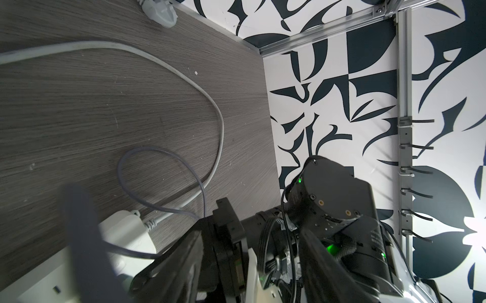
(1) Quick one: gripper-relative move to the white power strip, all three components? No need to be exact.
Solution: 0.18 m to the left, then 0.09 m down, then 0.02 m forward
